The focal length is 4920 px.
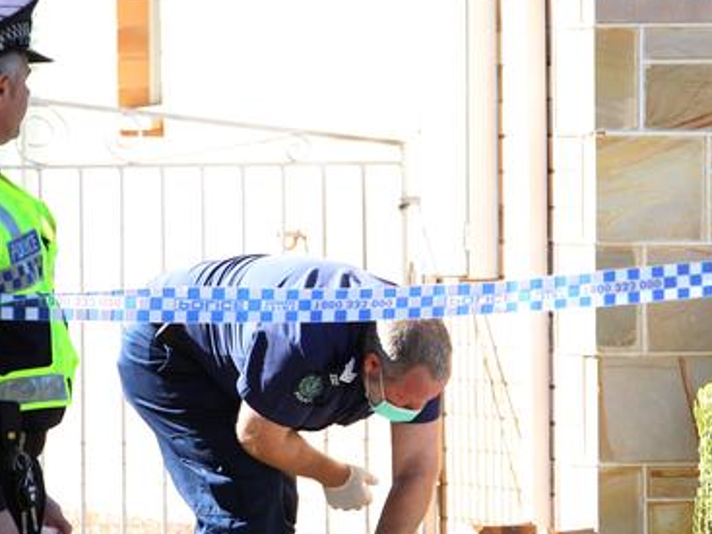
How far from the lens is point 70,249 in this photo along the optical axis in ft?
71.3

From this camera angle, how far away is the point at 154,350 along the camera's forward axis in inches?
535

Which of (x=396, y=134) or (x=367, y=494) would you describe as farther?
(x=396, y=134)

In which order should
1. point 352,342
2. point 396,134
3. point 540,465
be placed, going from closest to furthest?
point 352,342, point 540,465, point 396,134

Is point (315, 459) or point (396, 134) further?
point (396, 134)

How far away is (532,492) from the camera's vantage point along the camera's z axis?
49.0 feet

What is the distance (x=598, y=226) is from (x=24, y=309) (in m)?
5.19

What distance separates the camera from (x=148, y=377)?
44.7ft

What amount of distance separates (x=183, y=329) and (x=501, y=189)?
2.30 metres

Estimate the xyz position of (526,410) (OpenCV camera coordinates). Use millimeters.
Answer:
(520, 438, 14982)

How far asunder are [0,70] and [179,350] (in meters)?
4.23

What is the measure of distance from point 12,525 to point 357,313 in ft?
12.6

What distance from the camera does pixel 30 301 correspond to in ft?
30.2

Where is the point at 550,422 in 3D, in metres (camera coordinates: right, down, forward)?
(0.59, 0.47, 14.91)

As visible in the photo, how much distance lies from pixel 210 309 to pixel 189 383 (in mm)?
525

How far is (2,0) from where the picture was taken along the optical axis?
961cm

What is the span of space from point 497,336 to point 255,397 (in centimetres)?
317

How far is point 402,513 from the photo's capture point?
1301 cm

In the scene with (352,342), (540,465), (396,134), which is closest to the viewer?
(352,342)

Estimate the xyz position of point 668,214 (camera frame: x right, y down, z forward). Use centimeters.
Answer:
(91, -15, 1424)

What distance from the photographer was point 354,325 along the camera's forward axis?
495 inches

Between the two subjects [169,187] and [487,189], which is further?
[169,187]

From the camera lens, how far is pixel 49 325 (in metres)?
9.22
